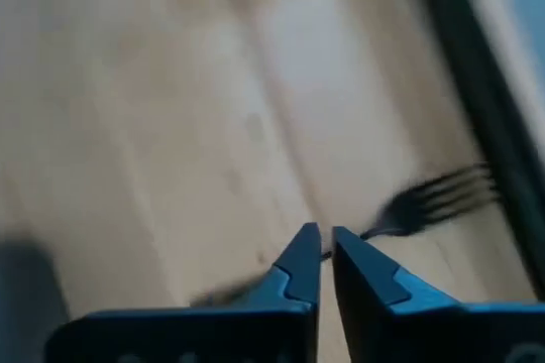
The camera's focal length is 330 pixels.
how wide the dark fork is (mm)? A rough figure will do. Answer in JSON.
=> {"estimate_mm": 22}
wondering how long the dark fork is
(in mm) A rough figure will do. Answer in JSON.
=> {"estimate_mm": 69}
